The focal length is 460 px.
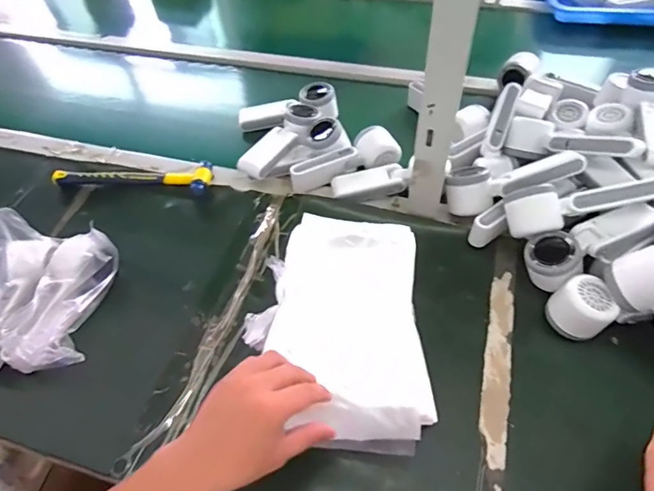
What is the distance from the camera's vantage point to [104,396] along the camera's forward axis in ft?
1.90

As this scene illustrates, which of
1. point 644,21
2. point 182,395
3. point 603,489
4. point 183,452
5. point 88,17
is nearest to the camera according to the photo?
point 183,452

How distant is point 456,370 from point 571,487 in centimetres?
14.3

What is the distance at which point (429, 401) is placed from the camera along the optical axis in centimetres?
45.8

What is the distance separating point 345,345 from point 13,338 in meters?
0.36

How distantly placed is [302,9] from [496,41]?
970mm

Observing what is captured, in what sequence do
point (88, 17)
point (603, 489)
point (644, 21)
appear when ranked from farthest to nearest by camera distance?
1. point (88, 17)
2. point (644, 21)
3. point (603, 489)

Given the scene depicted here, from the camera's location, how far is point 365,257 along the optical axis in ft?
1.75

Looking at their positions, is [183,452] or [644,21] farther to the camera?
[644,21]

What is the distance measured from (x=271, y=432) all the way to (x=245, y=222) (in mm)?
351

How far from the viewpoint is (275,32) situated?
72.07 inches

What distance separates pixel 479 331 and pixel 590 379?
0.12 m

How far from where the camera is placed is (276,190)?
0.69m

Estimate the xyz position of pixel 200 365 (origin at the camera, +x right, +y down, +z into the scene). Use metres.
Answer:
(-0.143, 0.135, 0.517)

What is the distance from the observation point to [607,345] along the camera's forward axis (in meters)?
0.51

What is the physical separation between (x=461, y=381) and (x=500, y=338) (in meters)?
0.08

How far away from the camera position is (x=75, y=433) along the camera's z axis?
561 mm

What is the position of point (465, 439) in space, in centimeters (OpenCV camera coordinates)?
(13.7, 19.2, 45.4)

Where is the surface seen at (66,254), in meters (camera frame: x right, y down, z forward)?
(-0.319, 0.011, 0.559)

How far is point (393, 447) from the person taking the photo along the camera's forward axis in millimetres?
429

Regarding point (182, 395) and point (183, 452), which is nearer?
point (183, 452)

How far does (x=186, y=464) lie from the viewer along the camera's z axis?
1.101 feet

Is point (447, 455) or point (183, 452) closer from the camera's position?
point (183, 452)
